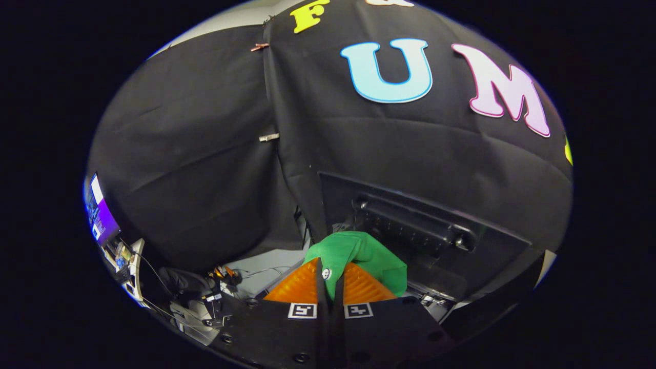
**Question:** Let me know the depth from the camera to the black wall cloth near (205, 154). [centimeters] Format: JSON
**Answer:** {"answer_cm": 64.5}

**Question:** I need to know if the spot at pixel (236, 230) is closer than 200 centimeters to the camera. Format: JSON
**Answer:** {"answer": true}

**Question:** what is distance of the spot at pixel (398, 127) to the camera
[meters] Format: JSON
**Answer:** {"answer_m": 0.490}

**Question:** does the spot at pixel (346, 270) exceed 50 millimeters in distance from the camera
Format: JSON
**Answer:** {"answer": true}

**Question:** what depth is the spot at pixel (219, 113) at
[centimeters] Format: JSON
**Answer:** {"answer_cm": 60.8}

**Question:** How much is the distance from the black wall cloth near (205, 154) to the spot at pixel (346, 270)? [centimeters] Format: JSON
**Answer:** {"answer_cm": 88.5}

